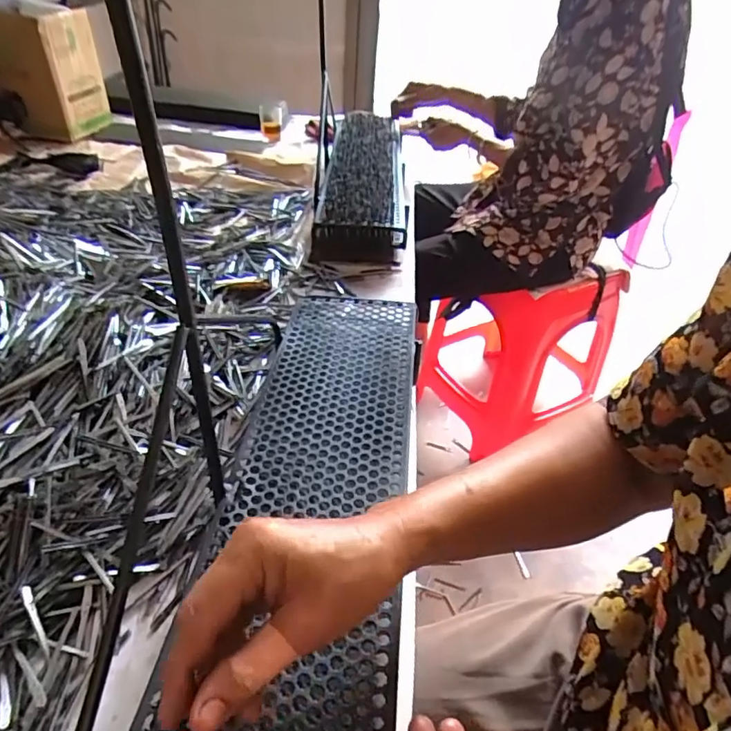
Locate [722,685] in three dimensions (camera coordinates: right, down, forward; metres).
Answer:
(0.153, 0.137, 0.228)

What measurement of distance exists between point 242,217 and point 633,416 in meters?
0.800

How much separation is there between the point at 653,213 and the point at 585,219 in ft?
0.502

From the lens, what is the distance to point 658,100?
0.928m

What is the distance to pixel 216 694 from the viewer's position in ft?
0.748

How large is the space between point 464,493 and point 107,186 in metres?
1.059

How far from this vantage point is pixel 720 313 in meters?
0.277

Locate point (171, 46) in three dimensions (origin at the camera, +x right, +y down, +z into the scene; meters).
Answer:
(-0.751, -1.236, 2.070)

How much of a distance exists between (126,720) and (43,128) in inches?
55.51

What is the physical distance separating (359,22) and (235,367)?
6.182 feet

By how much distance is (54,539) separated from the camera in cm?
41.7

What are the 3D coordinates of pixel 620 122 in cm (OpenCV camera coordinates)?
(43.8, -41.7, 91.7)

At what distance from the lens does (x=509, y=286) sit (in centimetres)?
112.5

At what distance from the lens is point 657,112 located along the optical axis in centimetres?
94.7

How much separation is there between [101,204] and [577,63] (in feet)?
2.899

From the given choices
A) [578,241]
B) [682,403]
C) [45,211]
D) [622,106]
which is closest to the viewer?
[682,403]

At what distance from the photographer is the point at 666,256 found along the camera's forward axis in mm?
1071

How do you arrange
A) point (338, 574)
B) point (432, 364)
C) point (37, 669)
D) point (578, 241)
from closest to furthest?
1. point (338, 574)
2. point (37, 669)
3. point (578, 241)
4. point (432, 364)

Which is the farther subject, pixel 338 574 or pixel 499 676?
pixel 499 676

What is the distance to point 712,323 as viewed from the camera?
28.0 centimetres

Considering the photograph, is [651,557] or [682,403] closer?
[682,403]

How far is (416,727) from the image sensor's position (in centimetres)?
26.7
